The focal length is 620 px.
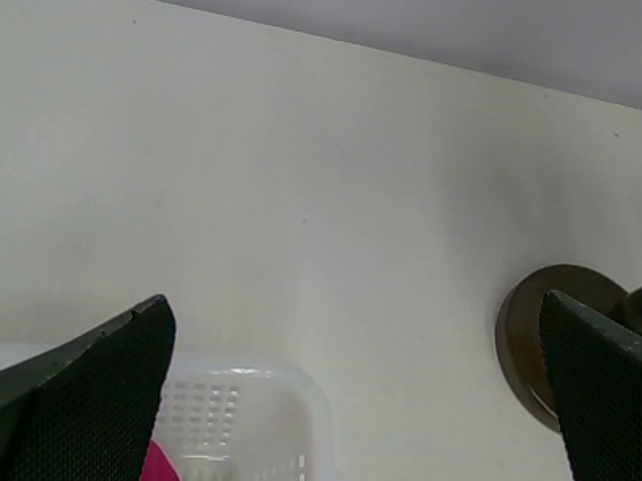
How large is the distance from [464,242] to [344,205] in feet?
0.380

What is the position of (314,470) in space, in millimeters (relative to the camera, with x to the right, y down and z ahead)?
(-3, 126, 340)

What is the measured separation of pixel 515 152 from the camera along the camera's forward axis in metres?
0.630

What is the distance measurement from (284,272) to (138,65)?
241 millimetres

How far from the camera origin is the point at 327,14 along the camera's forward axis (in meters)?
0.632

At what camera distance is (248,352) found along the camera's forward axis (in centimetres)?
46.5

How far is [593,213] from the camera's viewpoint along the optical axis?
0.614m

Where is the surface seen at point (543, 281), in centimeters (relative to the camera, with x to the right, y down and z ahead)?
(19.8, 3.6, 53.6)

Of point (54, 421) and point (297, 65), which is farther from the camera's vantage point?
point (297, 65)

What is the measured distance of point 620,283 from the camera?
57.9 centimetres

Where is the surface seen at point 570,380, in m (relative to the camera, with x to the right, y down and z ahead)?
(0.053, 0.030, 0.128)

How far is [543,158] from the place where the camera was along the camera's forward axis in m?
0.634

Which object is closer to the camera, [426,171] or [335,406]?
[335,406]

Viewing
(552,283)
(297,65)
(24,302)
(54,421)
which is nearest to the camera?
(54,421)

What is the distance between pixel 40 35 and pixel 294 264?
31.2cm

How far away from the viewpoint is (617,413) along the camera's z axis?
0.341ft

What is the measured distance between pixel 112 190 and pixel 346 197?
0.643 ft

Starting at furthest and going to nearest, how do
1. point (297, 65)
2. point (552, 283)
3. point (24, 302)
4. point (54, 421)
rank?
point (297, 65) → point (552, 283) → point (24, 302) → point (54, 421)

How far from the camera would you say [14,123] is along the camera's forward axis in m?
0.516

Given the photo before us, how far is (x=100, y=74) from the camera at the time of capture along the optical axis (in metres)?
0.558

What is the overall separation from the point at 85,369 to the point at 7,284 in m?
0.391

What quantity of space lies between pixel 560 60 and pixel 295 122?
1.034 ft

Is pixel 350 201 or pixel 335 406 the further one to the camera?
pixel 350 201
